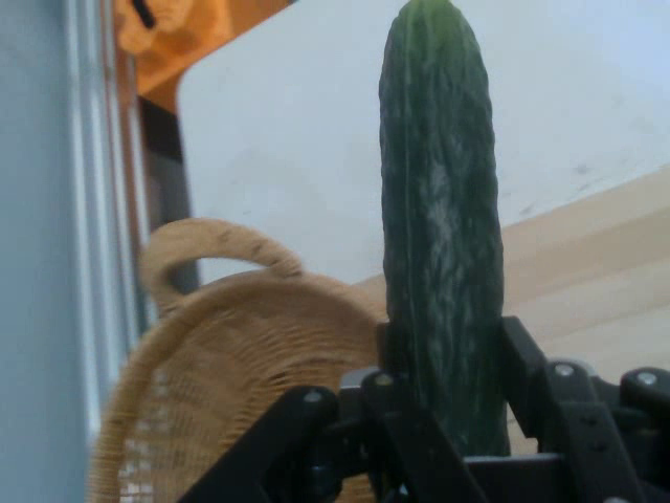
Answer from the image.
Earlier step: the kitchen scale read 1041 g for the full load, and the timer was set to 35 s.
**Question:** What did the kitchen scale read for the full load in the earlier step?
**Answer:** The kitchen scale read 1041 g for the full load.

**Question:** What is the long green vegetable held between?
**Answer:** The black gripper's fingers

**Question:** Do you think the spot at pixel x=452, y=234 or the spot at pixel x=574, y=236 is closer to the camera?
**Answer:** spot at pixel x=452, y=234

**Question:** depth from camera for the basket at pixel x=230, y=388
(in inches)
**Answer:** 16.9

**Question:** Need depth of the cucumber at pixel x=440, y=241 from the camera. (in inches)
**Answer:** 6.4

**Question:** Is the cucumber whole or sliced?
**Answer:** Whole

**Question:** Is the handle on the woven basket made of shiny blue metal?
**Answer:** No, the basket's handle is tan and woven like the rest of it.

